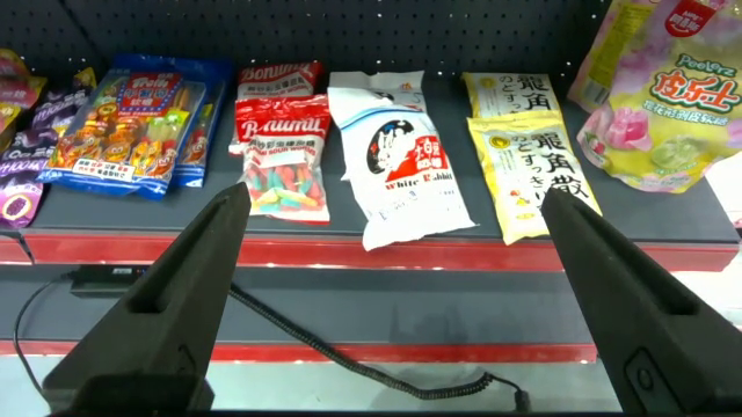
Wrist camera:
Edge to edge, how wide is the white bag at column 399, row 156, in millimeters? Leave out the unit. 116
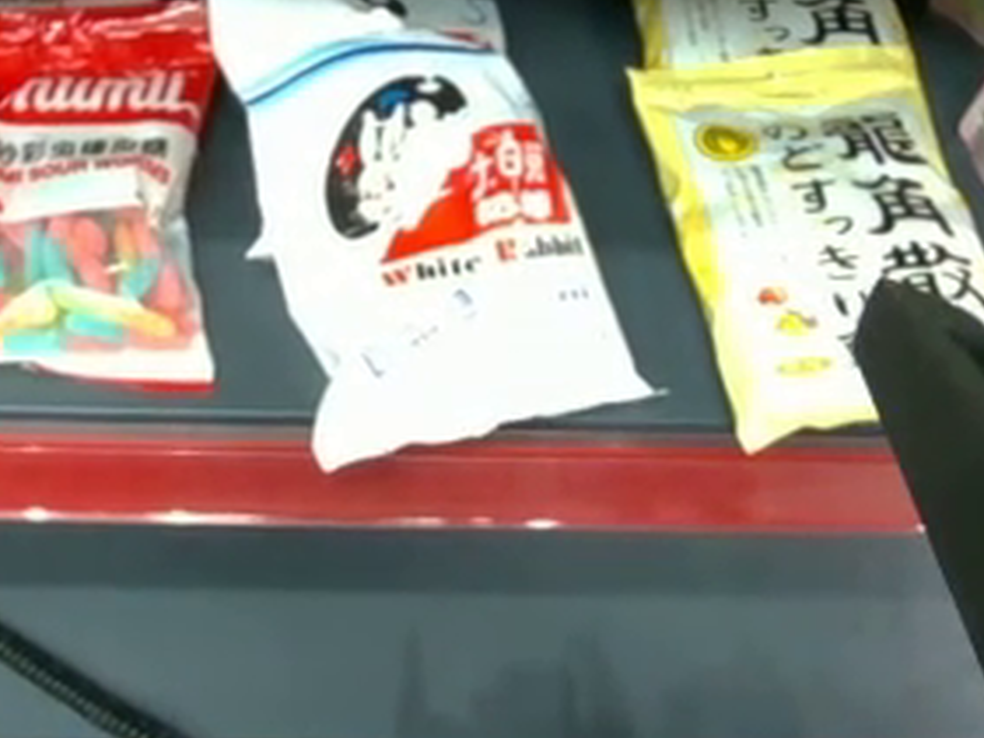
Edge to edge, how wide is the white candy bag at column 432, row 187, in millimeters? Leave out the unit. 116
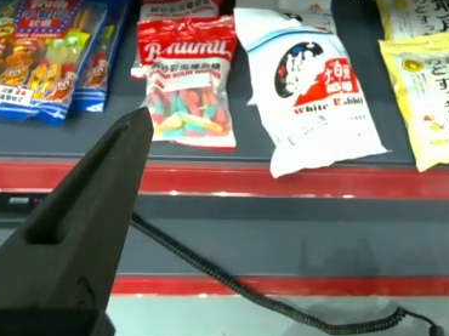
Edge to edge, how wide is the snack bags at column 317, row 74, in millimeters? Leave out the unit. 117
